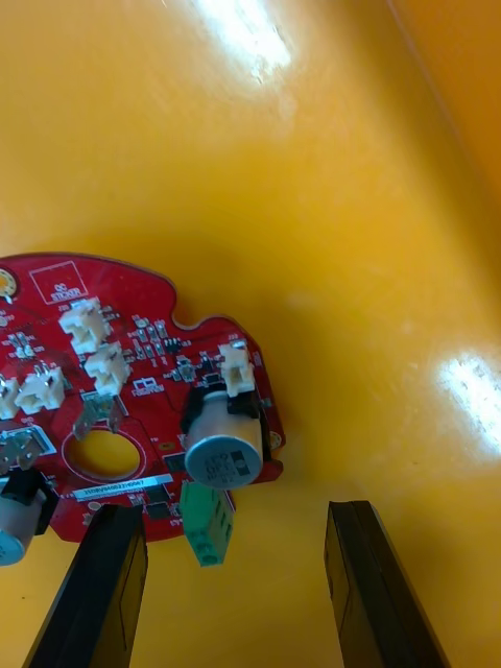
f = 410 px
* **z offset point <336, 495> from point <27, 302>:** 3.0 cm.
* **measured depth of point <438, 175>:** 8.5 cm.
* **distance from point <265, 225> to point <438, 175>:** 3.7 cm.
* **measured depth of point <275, 328>:** 9.8 cm.
